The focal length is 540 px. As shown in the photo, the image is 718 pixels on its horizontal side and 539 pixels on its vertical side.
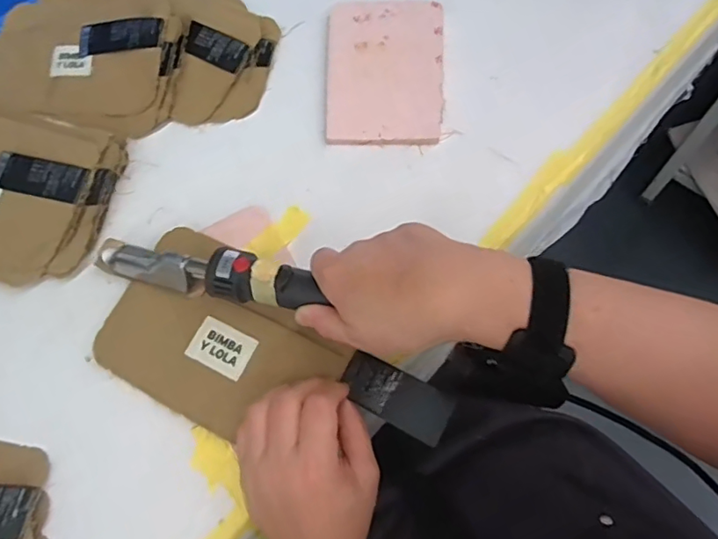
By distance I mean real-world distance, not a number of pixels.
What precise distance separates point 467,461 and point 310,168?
297mm

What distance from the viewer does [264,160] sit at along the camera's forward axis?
49.5 centimetres

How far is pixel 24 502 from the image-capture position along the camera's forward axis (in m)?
0.379

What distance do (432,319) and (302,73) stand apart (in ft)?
1.068

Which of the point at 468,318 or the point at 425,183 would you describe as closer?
the point at 468,318

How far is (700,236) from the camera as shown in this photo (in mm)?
1213

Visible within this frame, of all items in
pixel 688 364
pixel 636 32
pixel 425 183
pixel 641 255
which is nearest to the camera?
pixel 688 364

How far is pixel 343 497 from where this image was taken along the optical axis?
341 mm

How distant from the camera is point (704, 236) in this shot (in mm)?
1204

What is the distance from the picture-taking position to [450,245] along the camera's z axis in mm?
328

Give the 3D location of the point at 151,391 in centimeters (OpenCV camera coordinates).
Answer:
(-15.7, 9.2, 41.0)

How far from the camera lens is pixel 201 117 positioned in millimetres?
512

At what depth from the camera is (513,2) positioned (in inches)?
21.91

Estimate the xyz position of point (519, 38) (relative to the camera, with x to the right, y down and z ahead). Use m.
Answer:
(0.162, -0.233, 0.535)

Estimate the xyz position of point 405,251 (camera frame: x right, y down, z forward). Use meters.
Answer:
(0.029, -0.012, 0.332)

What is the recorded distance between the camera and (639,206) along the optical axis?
1.294m

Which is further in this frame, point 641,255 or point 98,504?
point 641,255

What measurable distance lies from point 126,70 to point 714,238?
3.977 feet

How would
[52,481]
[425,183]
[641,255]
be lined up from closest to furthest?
[52,481], [425,183], [641,255]

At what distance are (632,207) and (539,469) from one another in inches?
40.23

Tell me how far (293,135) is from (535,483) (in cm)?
37.4

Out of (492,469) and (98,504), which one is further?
(492,469)

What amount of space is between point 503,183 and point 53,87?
1.467 ft
